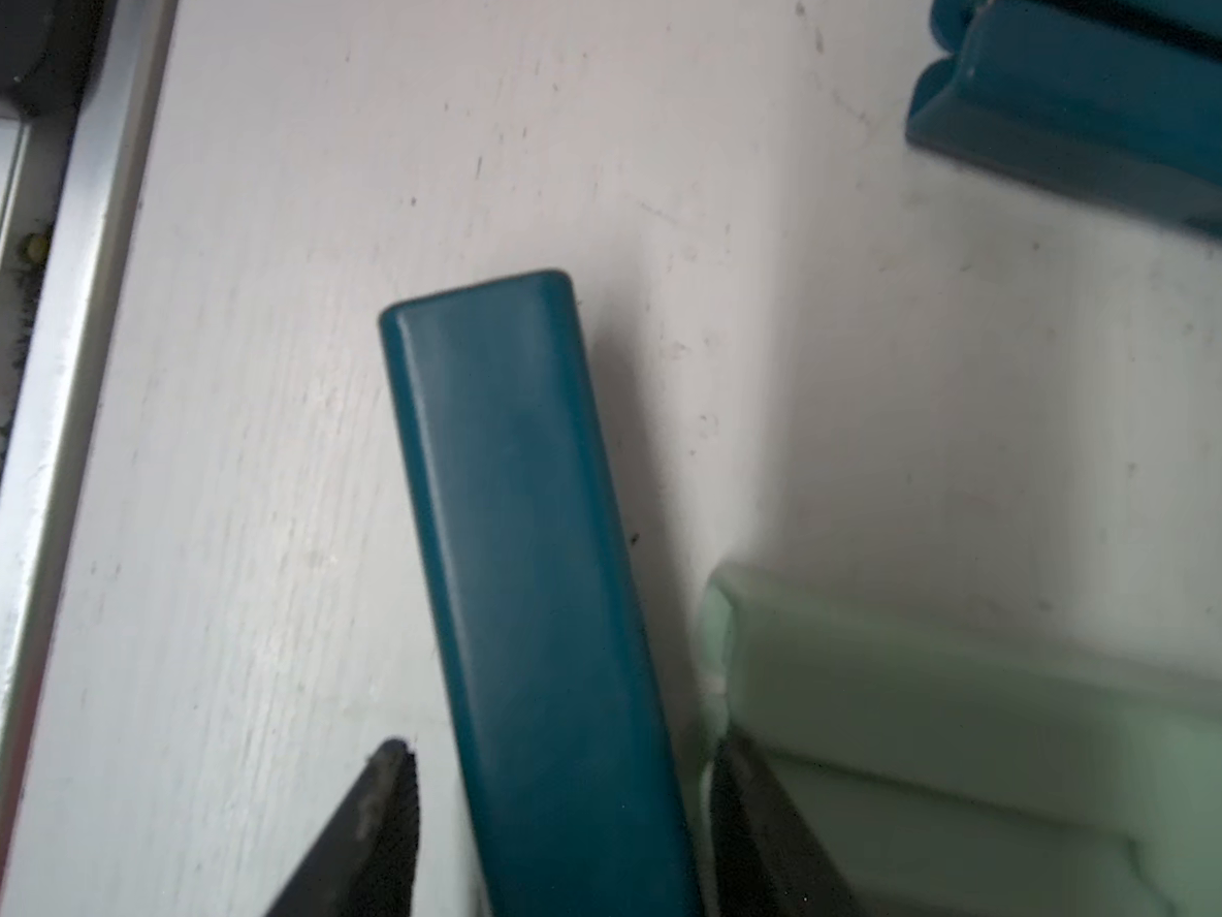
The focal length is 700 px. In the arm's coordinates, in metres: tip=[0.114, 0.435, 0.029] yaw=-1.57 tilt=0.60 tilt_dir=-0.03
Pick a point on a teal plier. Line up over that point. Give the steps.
Teal plier: at (521, 519)
Going straight down, the gripper lands at: (566, 775)
Error right in the picture ≈ -0.006 m
Error up in the picture ≈ 0.033 m
Picture right, in the arm's axes = (cos(yaw), sin(yaw)) = (cos(-1.57), sin(-1.57)) = (0.001, -1.000)
Picture up, in the arm's axes = (-sin(yaw), cos(yaw)) = (1.000, 0.001)
Move = error right × picture right + error up × picture up = -0.006 × (0.001, -1.000) + 0.033 × (1.000, 0.001) = (0.033, 0.006) m
New position = tip + move = (0.114, 0.435) + (0.033, 0.006) = (0.147, 0.441) m
Length of the move = √(0.033² + 0.006²) = 0.034 m
Lined up before the move (within 0.02 m)? 0.034 ≥ 0.02, so no
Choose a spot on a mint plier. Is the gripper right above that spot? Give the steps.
Mint plier: at (1078, 788)
Going straight down, the gripper lands at: (566, 775)
Error right in the picture ≈ 0.067 m
Error up in the picture ≈ 0.001 m
Picture right, in the arm's axes = (cos(yaw), sin(yaw)) = (cos(-1.57), sin(-1.57)) = (0.001, -1.000)
Picture up, in the arm's axes = (-sin(yaw), cos(yaw)) = (1.000, 0.001)
Move = error right × picture right + error up × picture up = 0.067 × (0.001, -1.000) + 0.001 × (1.000, 0.001) = (0.001, -0.067) m
New position = tip + move = (0.114, 0.435) + (0.001, -0.067) = (0.115, 0.368) m
Length of the move = √(0.001² + (-0.067)²) = 0.067 m
Lined up (within 0.02 m)? 0.067 ≥ 0.02, so no
